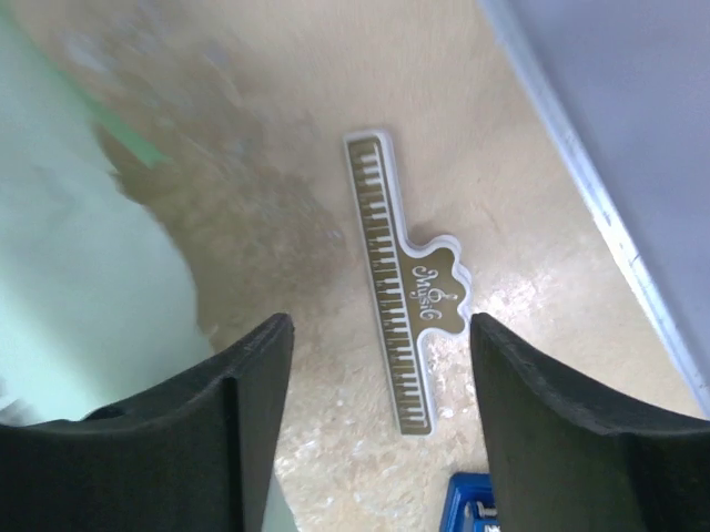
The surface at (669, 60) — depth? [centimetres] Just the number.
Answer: 19.7
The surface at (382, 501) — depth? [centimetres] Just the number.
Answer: 25.5
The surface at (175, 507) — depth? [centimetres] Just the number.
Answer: 6.8
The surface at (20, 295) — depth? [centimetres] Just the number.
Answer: 11.8
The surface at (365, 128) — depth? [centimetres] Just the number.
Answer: 22.1
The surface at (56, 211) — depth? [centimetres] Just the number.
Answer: 12.7
